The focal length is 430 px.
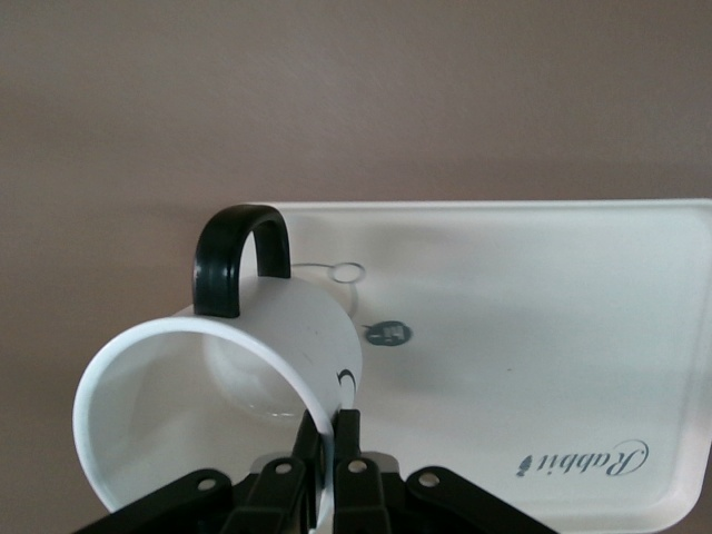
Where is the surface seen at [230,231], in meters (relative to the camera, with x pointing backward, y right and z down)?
(-0.149, -0.044, -0.014)

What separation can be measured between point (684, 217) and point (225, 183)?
25.7cm

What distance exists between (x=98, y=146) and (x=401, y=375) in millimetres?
212

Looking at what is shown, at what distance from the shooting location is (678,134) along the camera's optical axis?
0.758ft

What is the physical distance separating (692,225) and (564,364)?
4.19 inches

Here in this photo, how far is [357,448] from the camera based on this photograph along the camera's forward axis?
5.16 inches

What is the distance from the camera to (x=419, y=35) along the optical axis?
0.714 feet

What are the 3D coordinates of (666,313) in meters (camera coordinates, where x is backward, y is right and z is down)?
(-0.255, 0.184, 0.025)

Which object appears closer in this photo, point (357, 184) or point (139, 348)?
point (139, 348)

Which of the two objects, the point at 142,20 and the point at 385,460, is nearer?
the point at 385,460

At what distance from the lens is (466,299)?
0.25m

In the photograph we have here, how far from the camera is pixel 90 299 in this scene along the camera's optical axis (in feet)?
0.81

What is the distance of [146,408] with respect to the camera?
0.17m

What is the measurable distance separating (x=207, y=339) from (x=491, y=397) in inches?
6.77

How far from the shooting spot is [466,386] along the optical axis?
264mm

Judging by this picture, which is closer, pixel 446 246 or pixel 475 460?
pixel 446 246

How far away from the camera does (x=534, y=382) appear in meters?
0.27

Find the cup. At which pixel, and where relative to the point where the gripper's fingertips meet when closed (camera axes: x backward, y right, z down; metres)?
[224,379], offset (-0.050, -0.057, -0.008)
